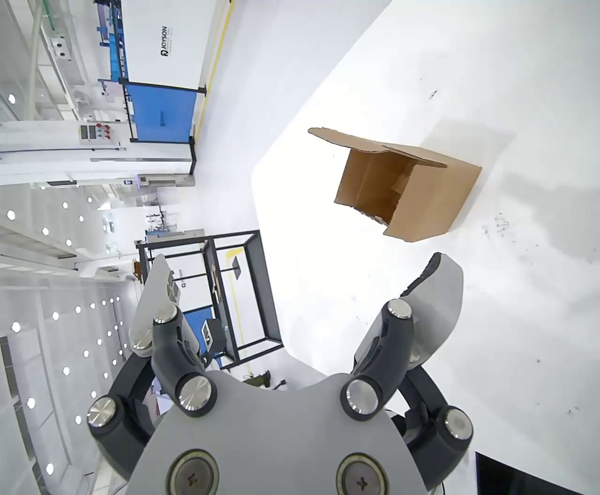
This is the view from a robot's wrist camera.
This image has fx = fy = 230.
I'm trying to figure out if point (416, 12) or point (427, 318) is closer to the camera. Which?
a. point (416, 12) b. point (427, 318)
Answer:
b
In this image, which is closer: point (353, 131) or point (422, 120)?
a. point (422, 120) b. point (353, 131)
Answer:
a
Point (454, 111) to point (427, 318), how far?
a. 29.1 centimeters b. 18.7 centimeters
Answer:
a
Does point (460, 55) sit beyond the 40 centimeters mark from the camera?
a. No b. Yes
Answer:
a
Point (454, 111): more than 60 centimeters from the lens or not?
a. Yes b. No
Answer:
b
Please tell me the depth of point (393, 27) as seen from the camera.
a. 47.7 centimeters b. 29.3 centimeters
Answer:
b
